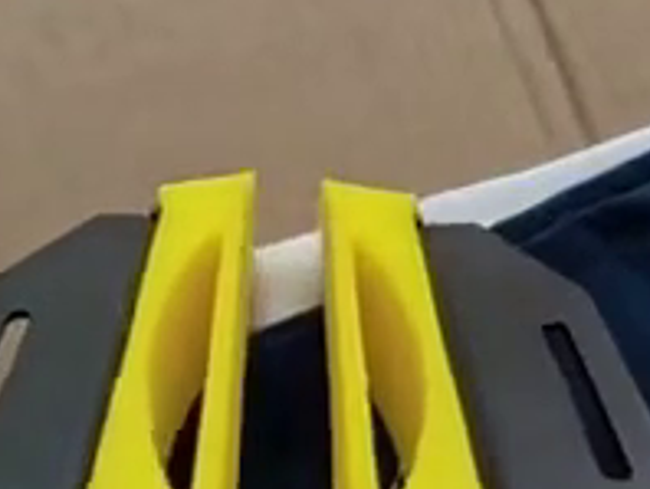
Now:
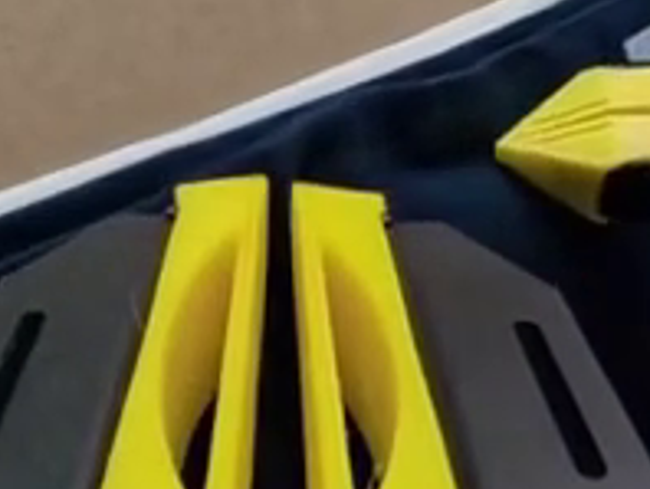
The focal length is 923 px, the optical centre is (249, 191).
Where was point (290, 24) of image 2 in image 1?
out of view
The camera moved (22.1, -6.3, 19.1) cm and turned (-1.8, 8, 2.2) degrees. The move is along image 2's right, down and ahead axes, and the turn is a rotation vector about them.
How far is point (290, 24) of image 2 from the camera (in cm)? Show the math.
Match in image 1: out of view, so can't triangulate
Estimated depth ≈ 37.2 cm
